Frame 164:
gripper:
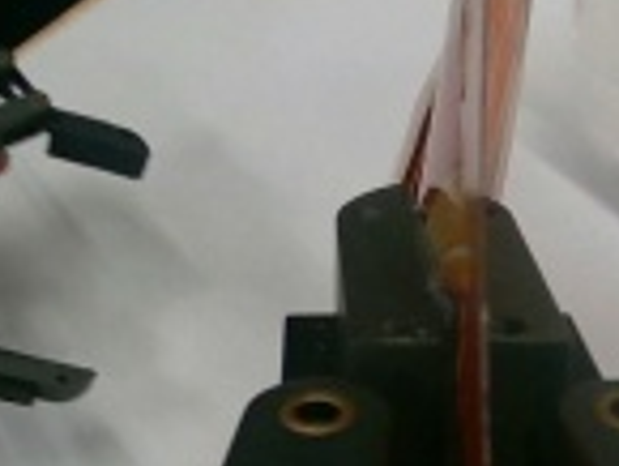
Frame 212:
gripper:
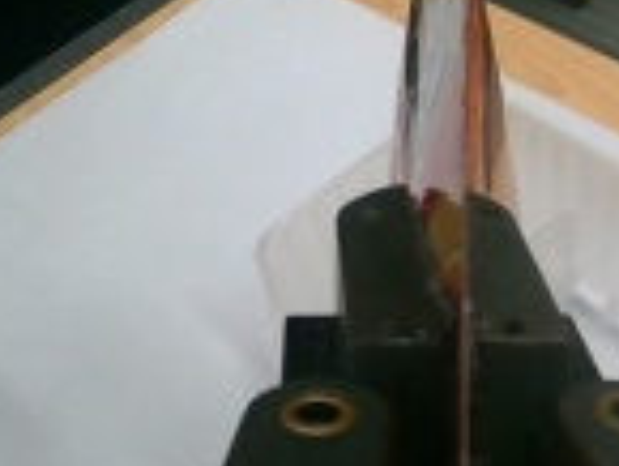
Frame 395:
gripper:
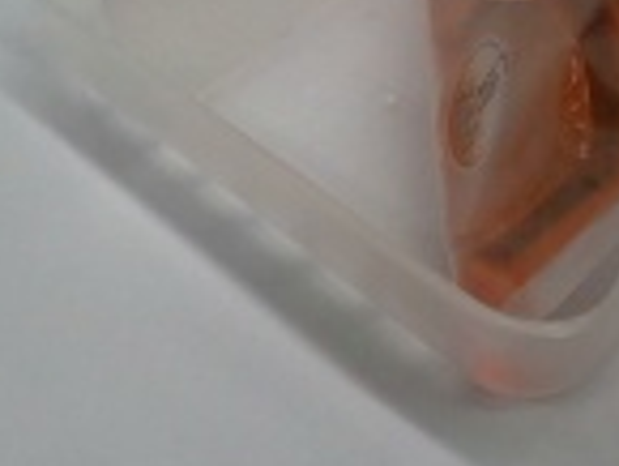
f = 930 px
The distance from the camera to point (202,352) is 0.26 metres.
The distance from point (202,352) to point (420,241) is 0.07 metres.
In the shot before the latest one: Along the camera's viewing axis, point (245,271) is 0.48 metres out.
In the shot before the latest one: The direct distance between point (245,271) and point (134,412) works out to 0.09 metres.
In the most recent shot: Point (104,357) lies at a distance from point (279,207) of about 0.07 metres.
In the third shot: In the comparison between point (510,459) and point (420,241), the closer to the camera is point (510,459).
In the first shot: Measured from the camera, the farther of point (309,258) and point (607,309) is point (309,258).
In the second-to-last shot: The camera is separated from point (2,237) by 0.54 metres.
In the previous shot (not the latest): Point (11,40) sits 1.41 metres from the camera.
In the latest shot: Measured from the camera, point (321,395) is 0.25 metres away.
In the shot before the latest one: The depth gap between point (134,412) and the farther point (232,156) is 0.09 metres.
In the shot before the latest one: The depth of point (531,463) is 0.08 metres.
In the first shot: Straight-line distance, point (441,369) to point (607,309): 0.26 metres.
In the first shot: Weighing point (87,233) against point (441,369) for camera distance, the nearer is point (441,369).
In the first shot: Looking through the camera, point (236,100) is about 0.44 metres away.
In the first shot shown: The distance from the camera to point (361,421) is 0.07 metres.
